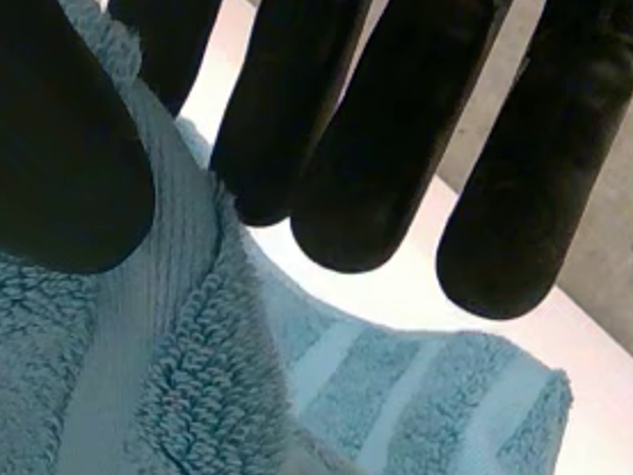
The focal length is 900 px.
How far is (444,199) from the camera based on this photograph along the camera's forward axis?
2.280 feet

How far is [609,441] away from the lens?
517 millimetres

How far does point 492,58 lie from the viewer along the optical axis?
2.339 feet

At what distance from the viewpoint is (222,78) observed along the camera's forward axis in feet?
2.118
